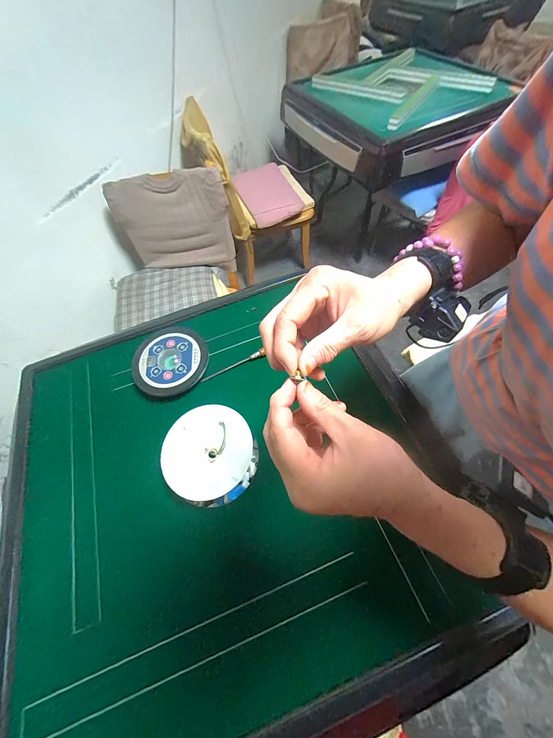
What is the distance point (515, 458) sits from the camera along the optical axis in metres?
0.399

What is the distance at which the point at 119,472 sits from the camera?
649 mm

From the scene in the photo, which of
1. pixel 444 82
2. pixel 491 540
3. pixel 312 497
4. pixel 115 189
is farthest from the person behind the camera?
pixel 444 82

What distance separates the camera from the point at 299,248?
2.031 meters

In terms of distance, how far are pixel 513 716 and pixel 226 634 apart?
1096mm

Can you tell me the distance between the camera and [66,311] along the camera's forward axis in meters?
1.181

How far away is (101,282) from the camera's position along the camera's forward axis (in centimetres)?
120.8

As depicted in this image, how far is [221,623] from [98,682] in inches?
8.31

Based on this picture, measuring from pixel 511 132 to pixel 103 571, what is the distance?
0.870m

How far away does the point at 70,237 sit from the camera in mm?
1029

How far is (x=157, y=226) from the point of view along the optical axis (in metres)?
1.120

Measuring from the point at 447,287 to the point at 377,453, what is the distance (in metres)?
0.202

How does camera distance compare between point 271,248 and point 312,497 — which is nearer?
point 312,497

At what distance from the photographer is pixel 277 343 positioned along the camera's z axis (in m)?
0.215

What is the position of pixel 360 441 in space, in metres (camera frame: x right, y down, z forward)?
(0.059, 0.051, 0.197)

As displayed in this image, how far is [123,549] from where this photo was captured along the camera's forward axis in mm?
563

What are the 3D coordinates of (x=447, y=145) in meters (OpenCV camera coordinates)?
(0.708, -0.927, 1.155)

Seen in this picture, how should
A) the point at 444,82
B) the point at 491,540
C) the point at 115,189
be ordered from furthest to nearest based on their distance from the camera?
the point at 444,82 > the point at 115,189 > the point at 491,540

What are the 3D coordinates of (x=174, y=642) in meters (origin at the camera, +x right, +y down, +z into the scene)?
(-0.173, 0.466, 0.475)

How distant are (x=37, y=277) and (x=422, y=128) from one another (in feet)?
5.515

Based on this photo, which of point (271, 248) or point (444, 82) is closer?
point (444, 82)

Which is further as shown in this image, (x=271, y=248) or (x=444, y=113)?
(x=271, y=248)

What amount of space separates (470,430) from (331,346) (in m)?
0.449
